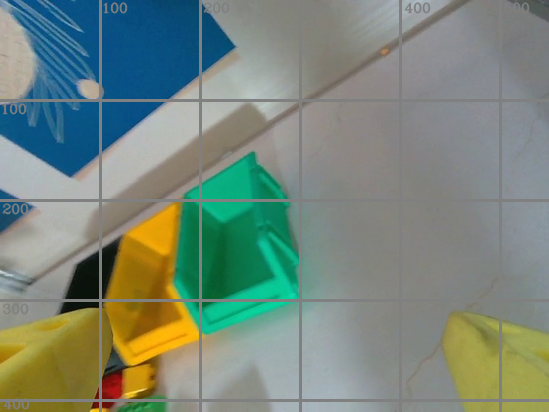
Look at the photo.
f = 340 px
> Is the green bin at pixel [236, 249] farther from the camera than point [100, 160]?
no
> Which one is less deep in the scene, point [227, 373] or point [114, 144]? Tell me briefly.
Point [227, 373], by the look of it.
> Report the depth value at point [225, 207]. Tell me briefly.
About 46.5 centimeters.
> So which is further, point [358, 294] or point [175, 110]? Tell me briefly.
Point [175, 110], I'd say.
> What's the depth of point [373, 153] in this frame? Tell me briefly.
Point [373, 153] sits about 40.4 centimeters away.
